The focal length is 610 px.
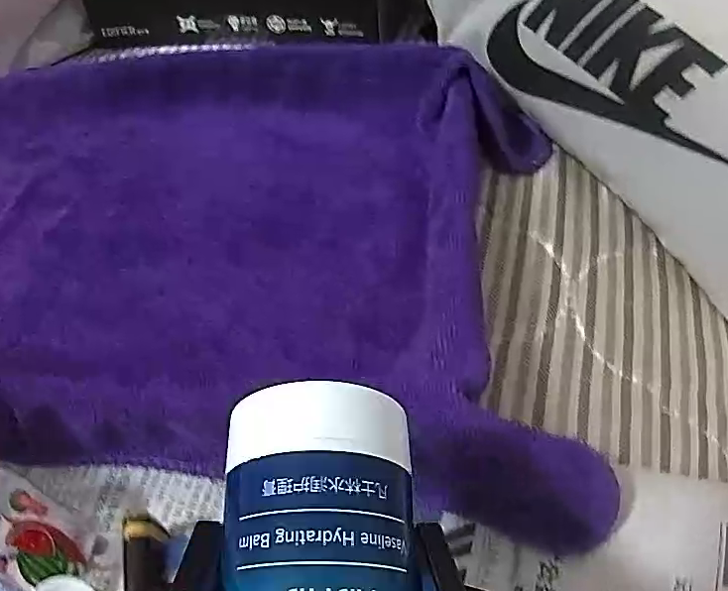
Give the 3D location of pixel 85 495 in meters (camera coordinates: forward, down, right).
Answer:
(0.187, 0.067, -0.096)

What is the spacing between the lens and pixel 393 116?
28.9 centimetres

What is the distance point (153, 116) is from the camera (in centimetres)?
31.7

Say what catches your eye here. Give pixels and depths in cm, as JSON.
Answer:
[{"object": "jar", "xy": [318, 584], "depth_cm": 8.8}]

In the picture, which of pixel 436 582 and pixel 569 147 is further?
pixel 569 147

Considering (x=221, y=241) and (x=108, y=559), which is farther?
(x=221, y=241)

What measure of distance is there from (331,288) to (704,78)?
0.162 metres

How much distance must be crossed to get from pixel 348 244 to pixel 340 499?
0.521 feet

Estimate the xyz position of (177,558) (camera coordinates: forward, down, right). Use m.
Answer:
(0.159, 0.076, -0.054)

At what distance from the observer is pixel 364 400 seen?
0.366 ft

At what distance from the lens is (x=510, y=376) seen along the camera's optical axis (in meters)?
0.212

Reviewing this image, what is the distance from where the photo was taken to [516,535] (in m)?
0.168

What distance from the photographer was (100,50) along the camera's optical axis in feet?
1.314

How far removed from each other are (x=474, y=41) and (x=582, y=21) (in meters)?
0.075

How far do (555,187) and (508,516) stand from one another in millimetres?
166

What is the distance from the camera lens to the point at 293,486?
9.8 cm

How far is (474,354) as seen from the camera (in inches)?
6.91

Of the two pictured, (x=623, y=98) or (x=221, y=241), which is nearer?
(x=623, y=98)
